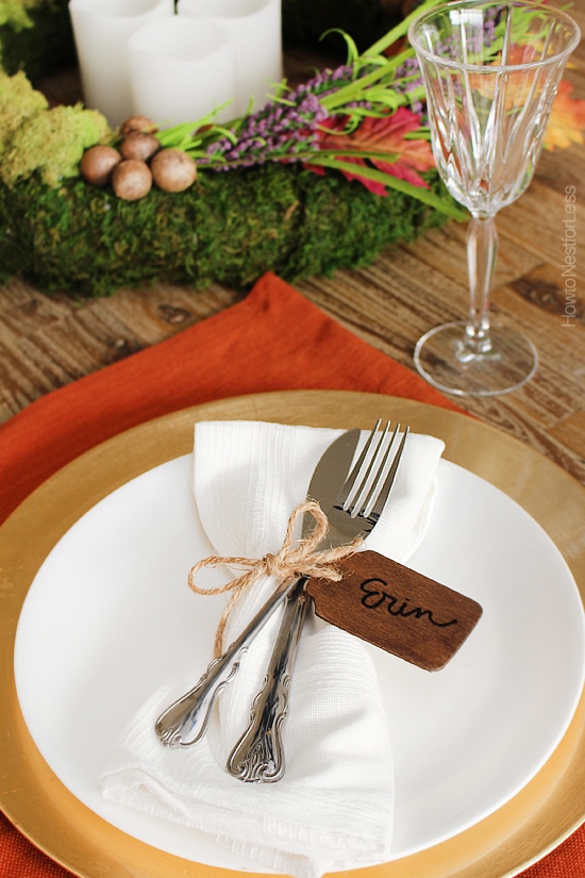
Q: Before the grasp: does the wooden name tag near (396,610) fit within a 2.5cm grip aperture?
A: no
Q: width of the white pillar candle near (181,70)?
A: 8.2cm
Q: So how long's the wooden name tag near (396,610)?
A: 7.4cm
